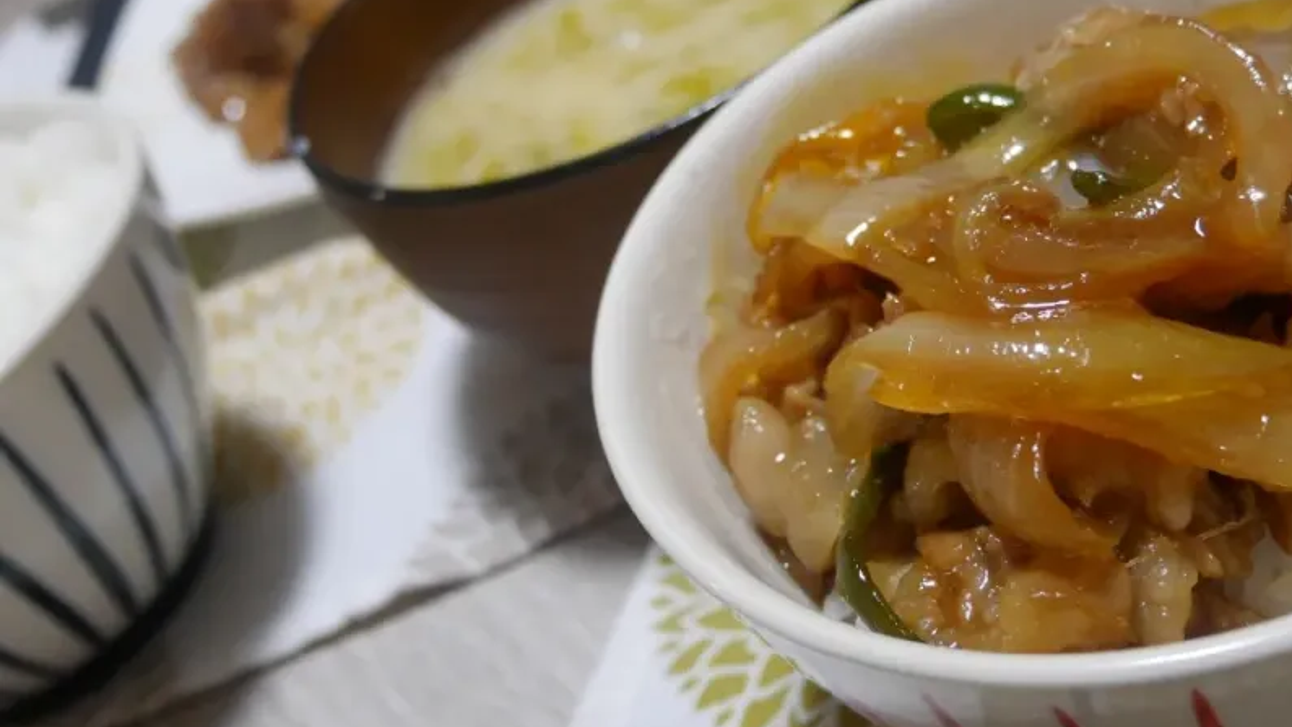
The green pepper slice at x=855, y=537 appears at a camera distance of 27.1 cm.
The soup bowl rim at x=668, y=126 lies at roughly 32.0 cm from the camera.
Looking through the camera, the point at x=134, y=571 is about 35.4 cm away.
The depth at the point at x=138, y=78 is 47.8 cm.
As far as I can tell, the point at x=1107, y=630 is 25.4 cm from the camera.
Along the camera's viewing axis, the point at x=741, y=200 is 30.5 cm out.
